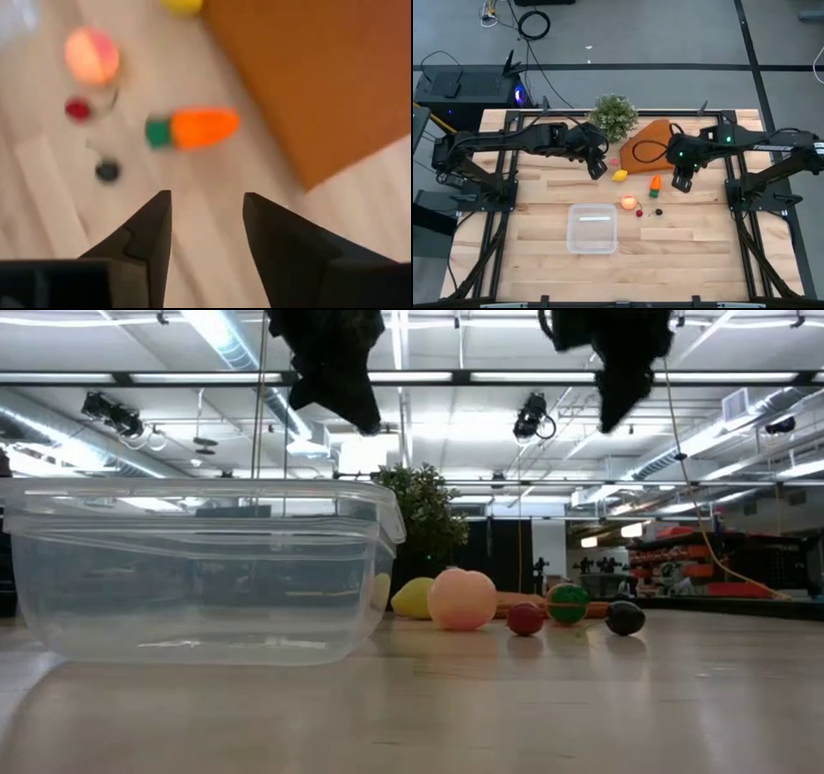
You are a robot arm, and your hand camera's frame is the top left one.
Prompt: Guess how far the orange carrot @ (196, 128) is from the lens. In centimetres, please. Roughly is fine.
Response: 27 cm

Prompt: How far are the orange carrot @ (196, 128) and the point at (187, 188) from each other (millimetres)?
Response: 72 mm

